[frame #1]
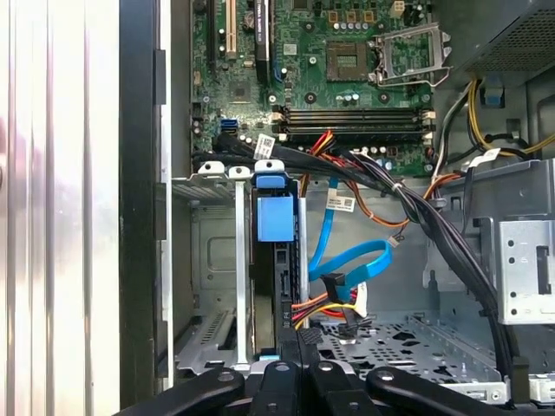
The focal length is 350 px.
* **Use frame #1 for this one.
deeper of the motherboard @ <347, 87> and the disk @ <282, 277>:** The motherboard
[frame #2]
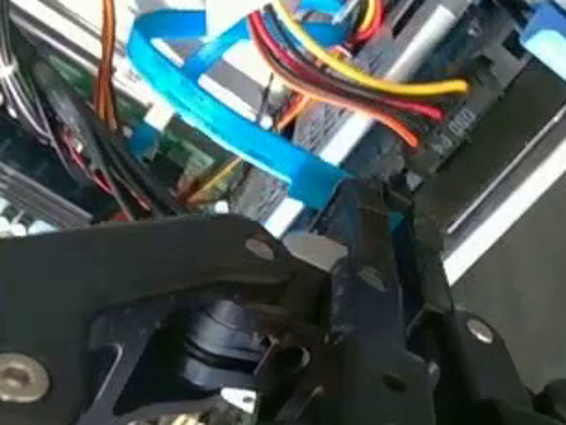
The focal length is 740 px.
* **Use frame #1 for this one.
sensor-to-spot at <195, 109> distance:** 34.1cm
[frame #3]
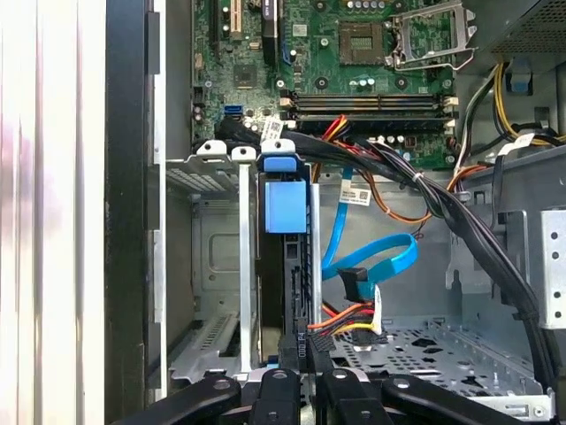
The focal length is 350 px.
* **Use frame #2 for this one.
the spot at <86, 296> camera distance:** 8.6cm
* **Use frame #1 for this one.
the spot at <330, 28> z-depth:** 35.4cm
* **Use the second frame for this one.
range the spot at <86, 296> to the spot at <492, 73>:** 10.2cm
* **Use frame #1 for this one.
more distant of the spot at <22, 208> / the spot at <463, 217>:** The spot at <22, 208>
